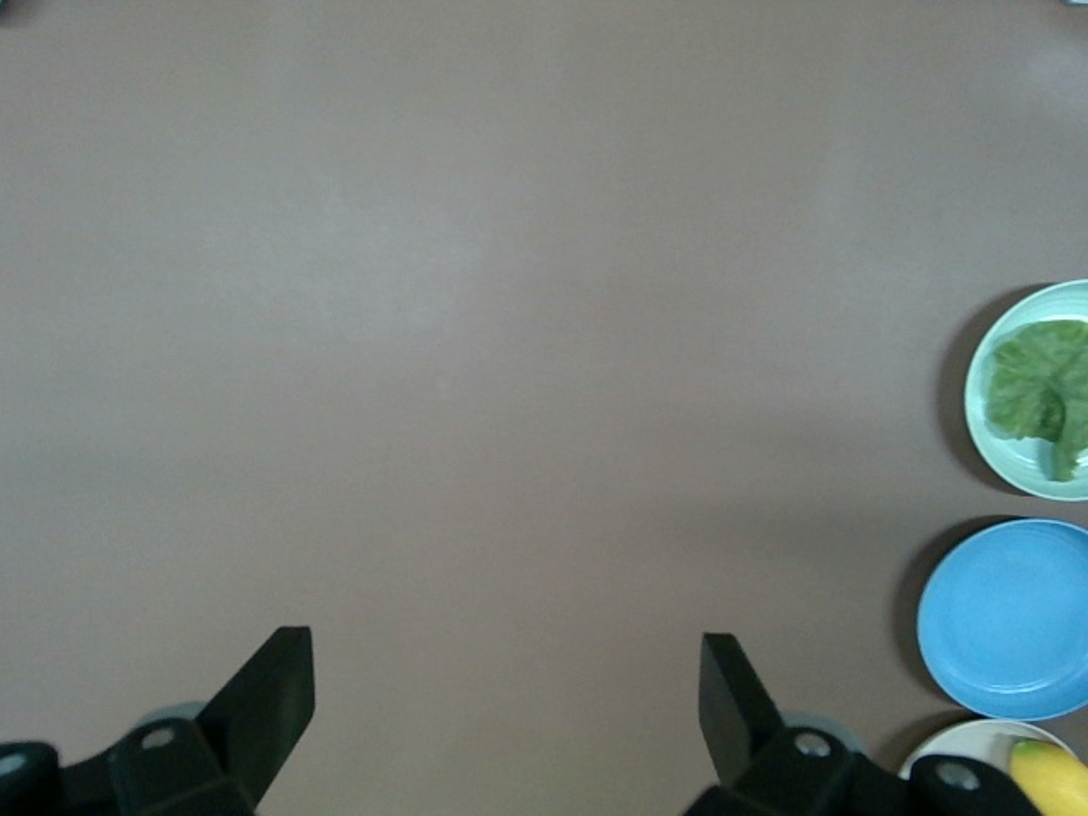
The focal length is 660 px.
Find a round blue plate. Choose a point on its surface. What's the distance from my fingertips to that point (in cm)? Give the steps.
Where the fingertips would meet: pixel (508, 664), depth: about 16.4 cm
Round blue plate: pixel (1007, 621), depth: about 62.3 cm
Forward = object depth - fingertip depth = 62.3 - 16.4 = 45.9 cm
Right of the fingertips: about 44.7 cm
Down from the fingertips: about 13.4 cm
Distance = sqrt(forward^2 + right^2 + down^2) = sqrt(45.9^2 + 44.7^2 + 13.4^2) = 65.5 cm
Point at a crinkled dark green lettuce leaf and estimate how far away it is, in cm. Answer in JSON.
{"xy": [1041, 388], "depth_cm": 59.6}
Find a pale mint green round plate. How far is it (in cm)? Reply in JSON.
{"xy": [1002, 447], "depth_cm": 60.5}
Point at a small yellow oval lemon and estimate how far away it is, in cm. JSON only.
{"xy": [1053, 776], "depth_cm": 60.7}
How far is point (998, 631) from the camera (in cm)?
62.4
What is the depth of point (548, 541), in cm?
64.6
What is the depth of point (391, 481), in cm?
64.8
